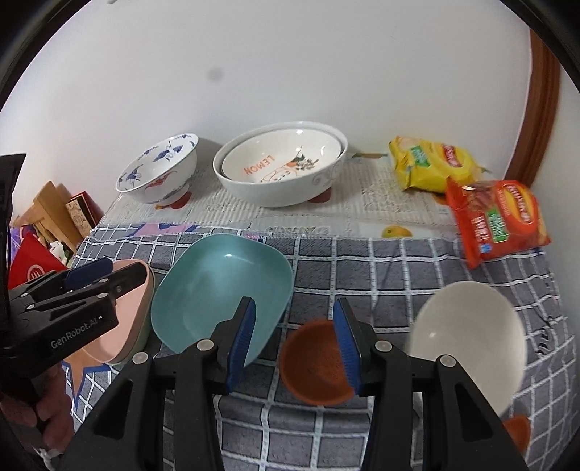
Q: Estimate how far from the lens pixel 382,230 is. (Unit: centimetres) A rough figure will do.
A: 25 centimetres
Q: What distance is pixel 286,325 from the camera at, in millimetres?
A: 207 millimetres
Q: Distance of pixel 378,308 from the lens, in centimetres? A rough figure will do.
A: 20 centimetres
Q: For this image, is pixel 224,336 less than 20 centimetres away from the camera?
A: Yep
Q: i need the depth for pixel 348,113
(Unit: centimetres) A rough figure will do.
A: 34 centimetres
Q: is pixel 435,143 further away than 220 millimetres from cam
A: Yep
